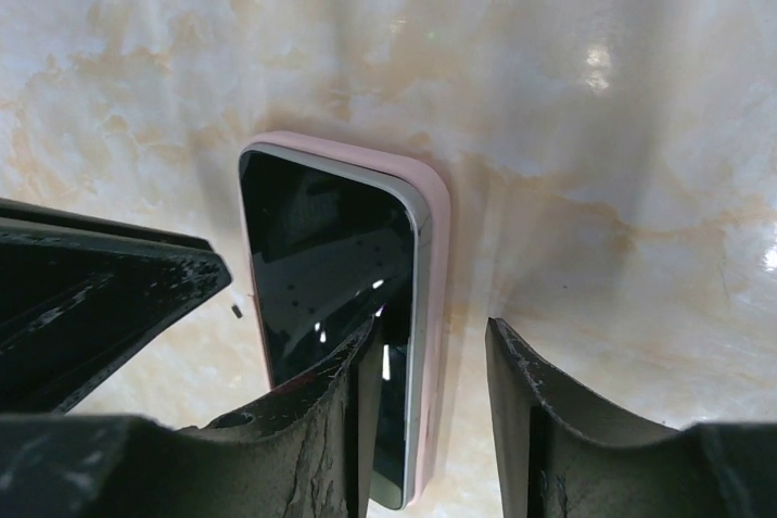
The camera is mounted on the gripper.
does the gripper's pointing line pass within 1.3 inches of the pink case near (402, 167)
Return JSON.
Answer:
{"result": false}
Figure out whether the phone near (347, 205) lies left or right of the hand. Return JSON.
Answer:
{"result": "left"}
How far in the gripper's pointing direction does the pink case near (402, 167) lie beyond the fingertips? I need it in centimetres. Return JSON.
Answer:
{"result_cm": 2.7}
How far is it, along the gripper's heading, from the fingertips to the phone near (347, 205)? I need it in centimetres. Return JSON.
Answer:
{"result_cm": 1.9}
